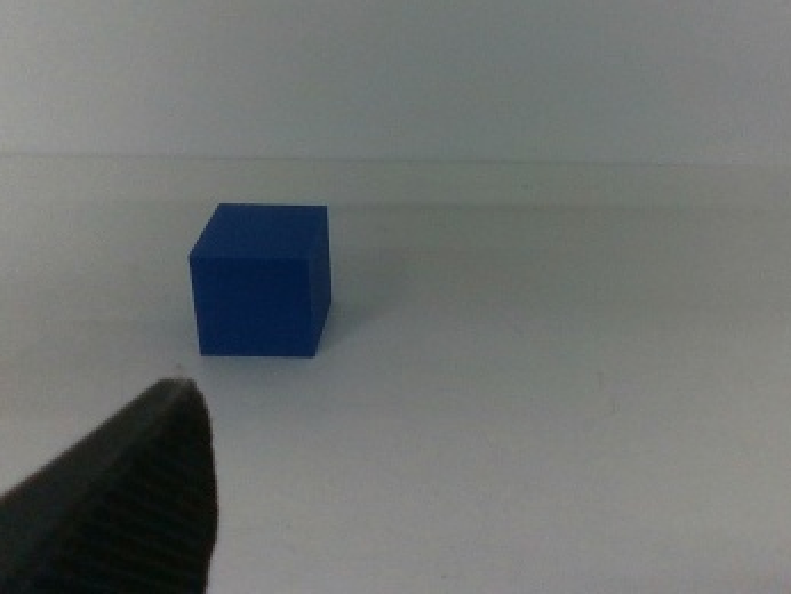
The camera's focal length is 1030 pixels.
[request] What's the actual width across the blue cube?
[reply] 6.1 cm.
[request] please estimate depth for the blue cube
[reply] 43.7 cm.
